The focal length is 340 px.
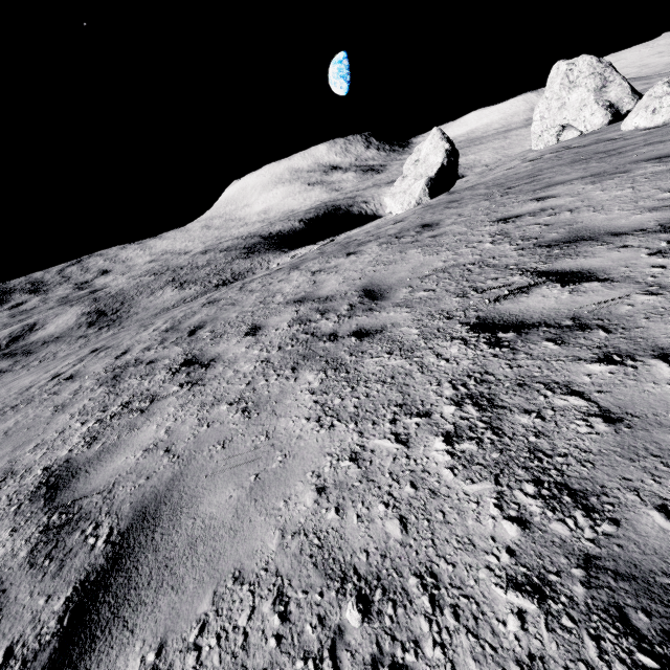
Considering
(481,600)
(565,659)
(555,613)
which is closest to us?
(565,659)

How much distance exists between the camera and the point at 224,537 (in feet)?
5.77

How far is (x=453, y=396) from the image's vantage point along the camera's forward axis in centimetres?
216

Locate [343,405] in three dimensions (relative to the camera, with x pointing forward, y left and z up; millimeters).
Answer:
(2502, -66, -528)

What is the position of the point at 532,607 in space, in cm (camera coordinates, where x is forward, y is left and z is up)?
(108, -64, -88)

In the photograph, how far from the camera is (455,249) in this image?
537 centimetres

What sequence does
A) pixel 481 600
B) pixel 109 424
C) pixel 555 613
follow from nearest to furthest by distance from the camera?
pixel 555 613 < pixel 481 600 < pixel 109 424

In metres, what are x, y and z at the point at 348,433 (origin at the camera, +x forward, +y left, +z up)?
(2.19, -0.09, -0.65)

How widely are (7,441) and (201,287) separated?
7270 cm

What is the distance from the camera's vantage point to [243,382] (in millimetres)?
3527

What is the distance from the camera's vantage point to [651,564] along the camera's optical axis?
1071 millimetres

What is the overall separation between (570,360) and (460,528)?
1.33m

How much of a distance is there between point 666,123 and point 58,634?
16585 mm

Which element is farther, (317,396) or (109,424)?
(109,424)

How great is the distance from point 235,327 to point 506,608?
551cm

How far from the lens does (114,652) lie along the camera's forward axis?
1.40m

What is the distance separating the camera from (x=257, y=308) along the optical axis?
683 cm

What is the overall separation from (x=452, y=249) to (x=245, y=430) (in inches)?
173

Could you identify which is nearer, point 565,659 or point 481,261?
point 565,659

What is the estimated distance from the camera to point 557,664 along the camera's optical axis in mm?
949

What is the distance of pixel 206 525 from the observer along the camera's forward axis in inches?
74.0

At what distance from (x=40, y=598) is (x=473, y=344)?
10.2 feet

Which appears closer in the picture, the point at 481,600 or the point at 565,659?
the point at 565,659
